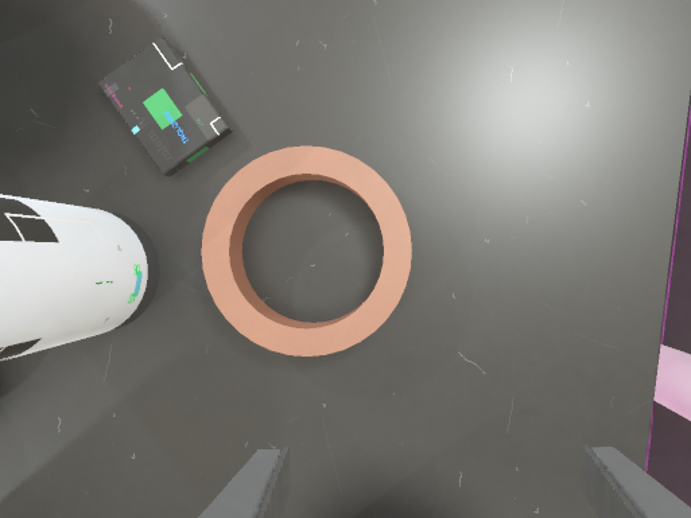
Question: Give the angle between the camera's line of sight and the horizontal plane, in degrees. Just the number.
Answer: 85

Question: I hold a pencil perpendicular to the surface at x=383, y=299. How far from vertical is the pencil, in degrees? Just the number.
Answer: 0

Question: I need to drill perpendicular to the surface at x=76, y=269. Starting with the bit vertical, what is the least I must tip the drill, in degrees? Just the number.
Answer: 90

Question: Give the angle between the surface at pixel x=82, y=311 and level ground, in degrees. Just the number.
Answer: 90

